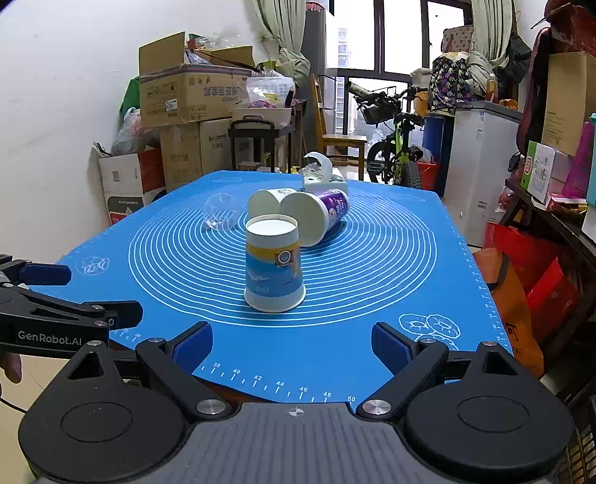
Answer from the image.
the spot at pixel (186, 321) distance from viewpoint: 274 millimetres
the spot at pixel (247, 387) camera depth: 205 millimetres
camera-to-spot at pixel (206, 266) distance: 376 millimetres
